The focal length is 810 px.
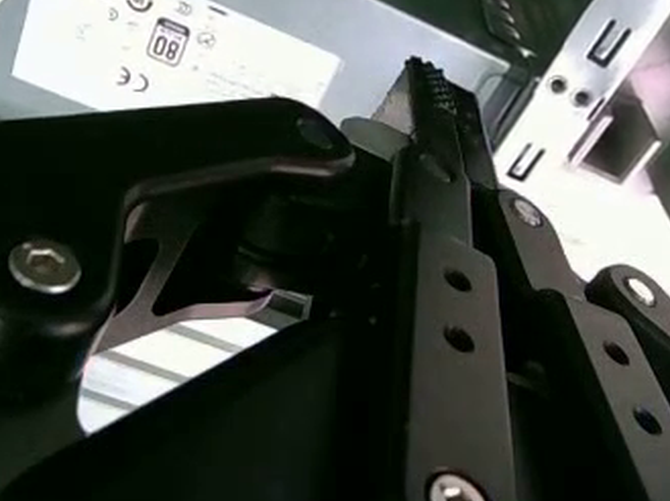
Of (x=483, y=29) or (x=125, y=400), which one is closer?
(x=483, y=29)

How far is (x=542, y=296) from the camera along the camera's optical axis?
10.3 centimetres

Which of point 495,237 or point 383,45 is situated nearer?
point 495,237

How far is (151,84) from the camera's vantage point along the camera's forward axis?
8.41 inches

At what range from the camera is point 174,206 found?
3.81 inches

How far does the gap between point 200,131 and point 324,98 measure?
0.372ft

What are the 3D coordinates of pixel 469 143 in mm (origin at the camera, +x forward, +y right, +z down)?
(140, 24, -19)

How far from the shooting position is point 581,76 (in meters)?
0.19

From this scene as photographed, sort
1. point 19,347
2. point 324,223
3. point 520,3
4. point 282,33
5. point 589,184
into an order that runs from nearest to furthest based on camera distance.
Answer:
1. point 19,347
2. point 324,223
3. point 282,33
4. point 520,3
5. point 589,184

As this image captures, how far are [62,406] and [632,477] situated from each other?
0.05 m

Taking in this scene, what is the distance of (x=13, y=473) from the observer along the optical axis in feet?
0.23

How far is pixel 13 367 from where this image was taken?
0.07 metres

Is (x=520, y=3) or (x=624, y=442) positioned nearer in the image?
(x=624, y=442)

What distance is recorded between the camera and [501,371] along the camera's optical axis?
84 millimetres

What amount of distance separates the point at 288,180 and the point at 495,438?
48 millimetres

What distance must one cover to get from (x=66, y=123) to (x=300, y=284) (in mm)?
39

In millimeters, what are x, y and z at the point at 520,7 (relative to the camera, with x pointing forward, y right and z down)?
(240, 57, -75)

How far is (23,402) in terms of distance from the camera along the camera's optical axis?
0.251 ft

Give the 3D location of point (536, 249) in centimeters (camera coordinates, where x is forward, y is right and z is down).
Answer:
(11.5, 2.9, 0.0)

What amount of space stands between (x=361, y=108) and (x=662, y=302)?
0.381ft

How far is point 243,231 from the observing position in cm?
11.2

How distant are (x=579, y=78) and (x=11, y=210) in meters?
0.15

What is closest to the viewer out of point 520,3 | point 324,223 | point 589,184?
point 324,223
